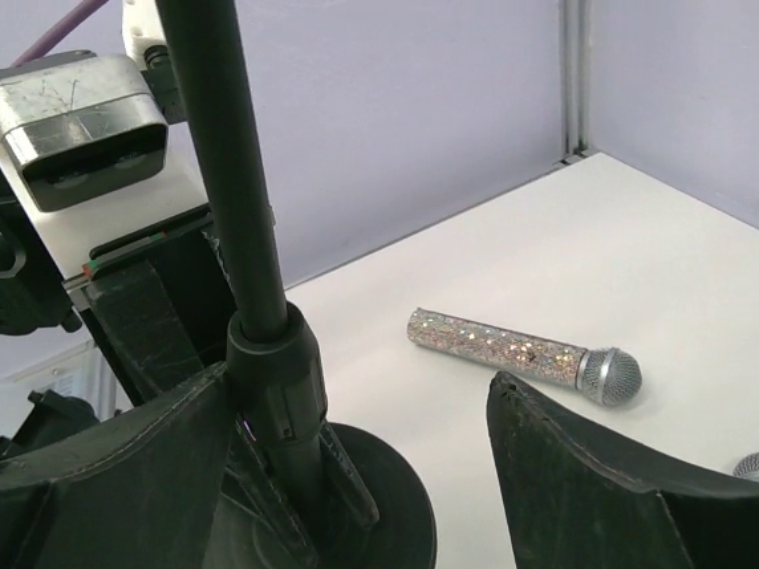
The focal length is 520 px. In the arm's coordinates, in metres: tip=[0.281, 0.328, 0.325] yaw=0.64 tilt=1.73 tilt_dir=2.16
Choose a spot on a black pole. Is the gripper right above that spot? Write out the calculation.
Black pole: pixel (201, 27)
Going straight down, the gripper lands at: (425, 550)
Offset right in the picture ~ 0.000 m
Offset up in the picture ~ -0.014 m, after correcting for the viewing angle (in raw pixels, the point is above the landing spot)
Picture right, in the arm's axes = (cos(yaw), sin(yaw)) = (cos(0.64), sin(0.64)) = (0.802, 0.597)
Picture up, in the arm's axes = (-sin(yaw), cos(yaw)) = (-0.597, 0.802)
Move = offset right * picture right + offset up * picture up = 0.000 * (0.802, 0.597) + (-0.014) * (-0.597, 0.802) = (0.008, -0.011) m
New position = tip + move = (0.281, 0.328) + (0.008, -0.011) = (0.289, 0.317) m
Length of the move = sqrt(0.008**2 + (-0.011)**2) = 0.014 m
Lined up (within 0.02 m)? 0.014 < 0.02, so yes
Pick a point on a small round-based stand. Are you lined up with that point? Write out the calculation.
Small round-based stand: pixel (345, 494)
Going straight down, the gripper lands at: (425, 550)
Offset right in the picture ~ -0.022 m
Offset up in the picture ~ 0.003 m
Picture right, in the arm's axes = (cos(yaw), sin(yaw)) = (cos(0.64), sin(0.64)) = (0.802, 0.597)
Picture up, in the arm's axes = (-sin(yaw), cos(yaw)) = (-0.597, 0.802)
Move = offset right * picture right + offset up * picture up = -0.022 * (0.802, 0.597) + 0.003 * (-0.597, 0.802) = (-0.019, -0.011) m
New position = tip + move = (0.281, 0.328) + (-0.019, -0.011) = (0.262, 0.317) m
Length of the move = sqrt((-0.019)**2 + (-0.011)**2) = 0.022 m
Lined up (within 0.02 m)? 0.022 >= 0.02, so no
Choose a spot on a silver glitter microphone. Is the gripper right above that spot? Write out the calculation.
Silver glitter microphone: pixel (604, 374)
Going straight down, the gripper lands at: (425, 550)
Offset right in the picture ~ 0.145 m
Offset up in the picture ~ 0.199 m
Picture right, in the arm's axes = (cos(yaw), sin(yaw)) = (cos(0.64), sin(0.64)) = (0.802, 0.597)
Picture up, in the arm's axes = (-sin(yaw), cos(yaw)) = (-0.597, 0.802)
Move = offset right * picture right + offset up * picture up = 0.145 * (0.802, 0.597) + 0.199 * (-0.597, 0.802) = (-0.003, 0.246) m
New position = tip + move = (0.281, 0.328) + (-0.003, 0.246) = (0.278, 0.574) m
Length of the move = sqrt((-0.003)**2 + 0.246**2) = 0.246 m
Lined up (within 0.02 m)? 0.246 >= 0.02, so no
